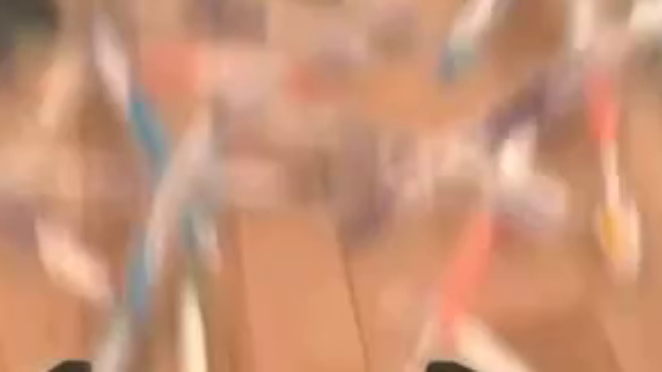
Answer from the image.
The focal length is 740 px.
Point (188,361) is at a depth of 310 mm.
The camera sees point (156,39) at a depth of 442 mm.
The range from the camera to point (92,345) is 321 mm.
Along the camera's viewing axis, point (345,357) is 305 mm out.
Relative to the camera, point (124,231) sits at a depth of 358 mm.
